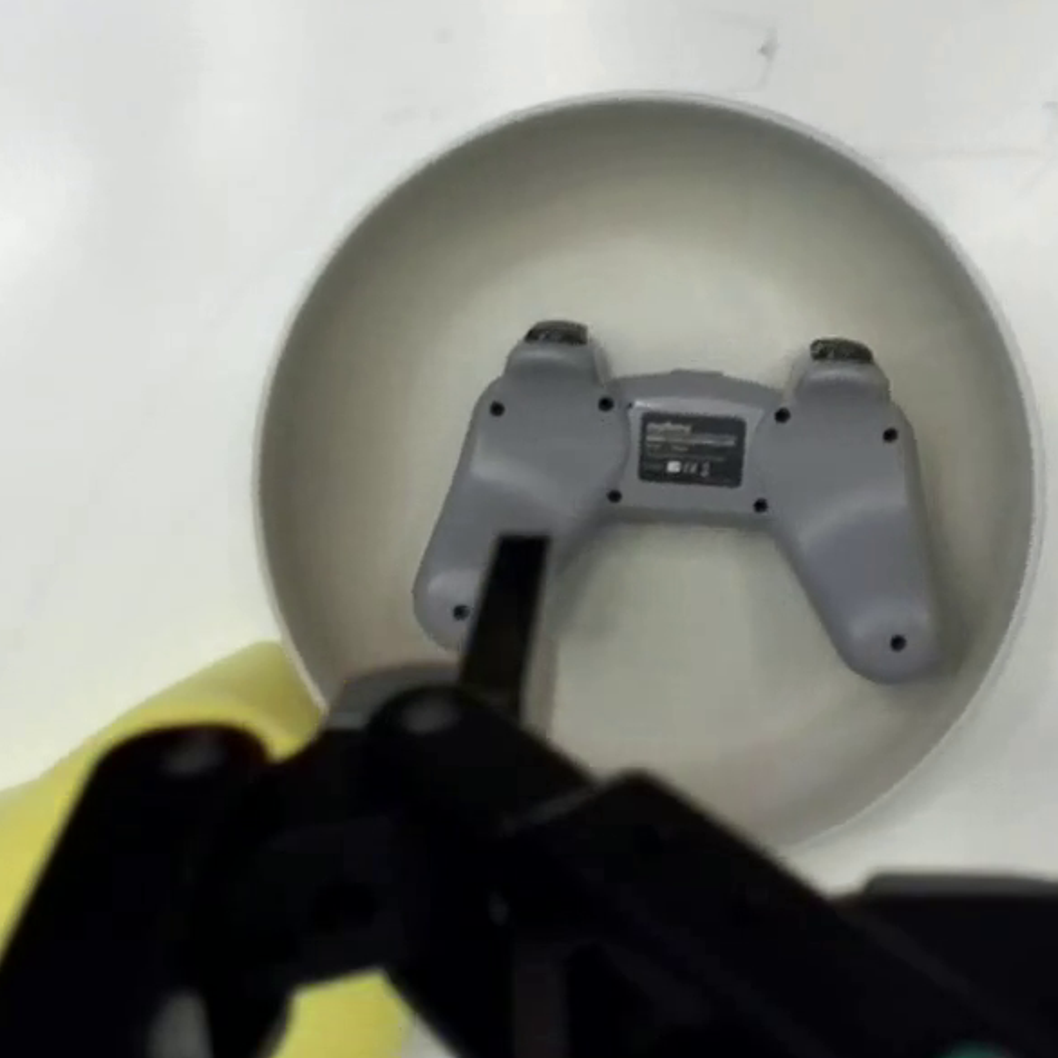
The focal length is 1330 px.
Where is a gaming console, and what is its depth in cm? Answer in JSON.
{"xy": [688, 454], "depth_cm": 38.3}
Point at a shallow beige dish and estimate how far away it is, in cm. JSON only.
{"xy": [662, 237], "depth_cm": 40.7}
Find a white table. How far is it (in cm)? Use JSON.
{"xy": [84, 237], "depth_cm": 42.3}
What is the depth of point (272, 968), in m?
0.111
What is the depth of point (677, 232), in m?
0.406
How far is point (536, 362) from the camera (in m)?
0.374
